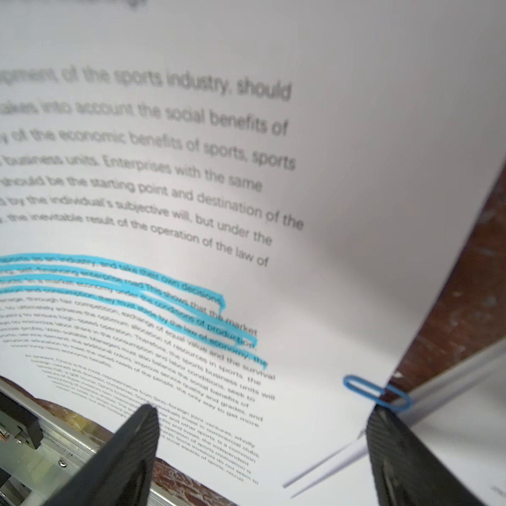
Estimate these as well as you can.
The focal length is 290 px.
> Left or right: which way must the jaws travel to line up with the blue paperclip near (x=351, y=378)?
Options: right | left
right
